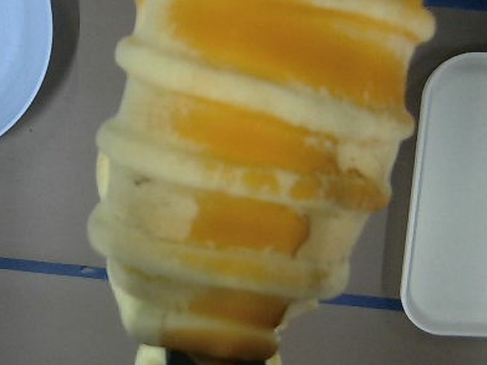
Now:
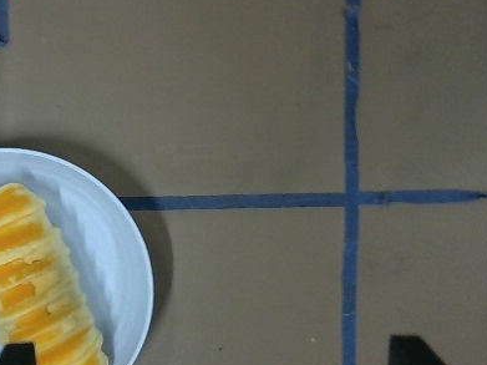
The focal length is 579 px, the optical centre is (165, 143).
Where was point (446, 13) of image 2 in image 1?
out of view
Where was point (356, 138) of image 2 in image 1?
out of view
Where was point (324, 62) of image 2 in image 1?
out of view
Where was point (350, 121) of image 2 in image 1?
out of view
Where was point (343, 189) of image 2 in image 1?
out of view
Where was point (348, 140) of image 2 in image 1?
out of view
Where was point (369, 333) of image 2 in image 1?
hidden
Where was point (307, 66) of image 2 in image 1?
out of view
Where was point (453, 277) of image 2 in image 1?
hidden
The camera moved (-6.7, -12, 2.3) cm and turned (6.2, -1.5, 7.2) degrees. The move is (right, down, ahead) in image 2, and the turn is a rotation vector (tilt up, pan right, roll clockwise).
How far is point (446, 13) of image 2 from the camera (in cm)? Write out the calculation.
Same point in image 1: out of view, so can't triangulate
Depth by eye ≈ 39.6 cm
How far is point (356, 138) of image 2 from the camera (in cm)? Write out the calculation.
Same point in image 1: out of view, so can't triangulate
Depth by eye ≈ 40.6 cm
